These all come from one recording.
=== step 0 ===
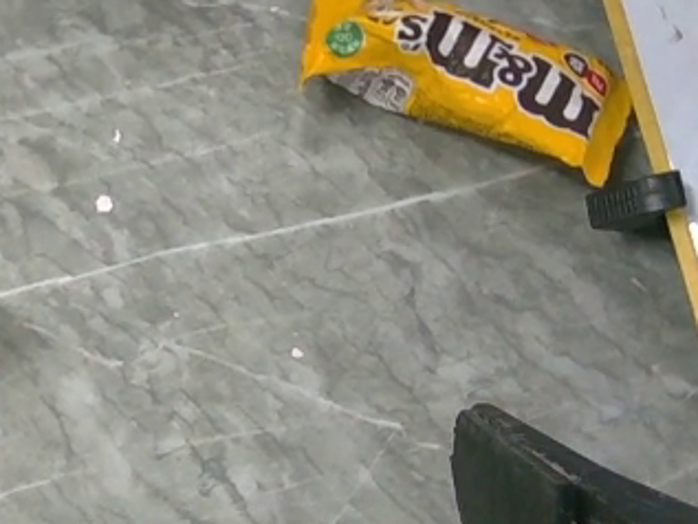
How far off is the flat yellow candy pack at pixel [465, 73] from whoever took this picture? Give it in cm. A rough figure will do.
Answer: 31
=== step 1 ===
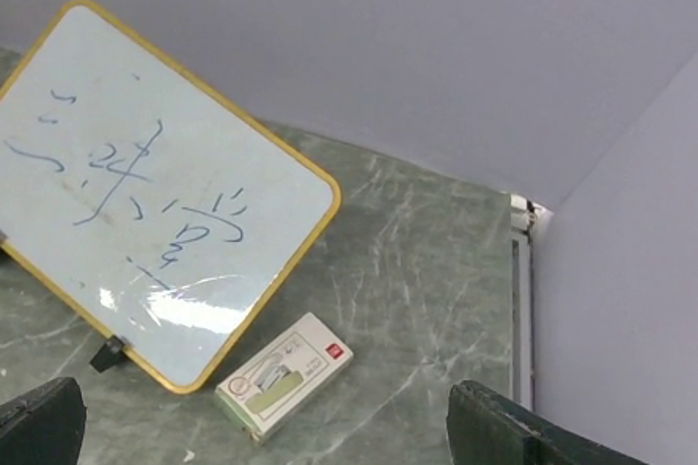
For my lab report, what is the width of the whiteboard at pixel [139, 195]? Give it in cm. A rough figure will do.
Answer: 21
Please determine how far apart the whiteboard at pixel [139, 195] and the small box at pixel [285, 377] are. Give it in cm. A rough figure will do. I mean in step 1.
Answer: 19
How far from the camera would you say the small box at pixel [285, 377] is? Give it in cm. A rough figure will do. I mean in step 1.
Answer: 50
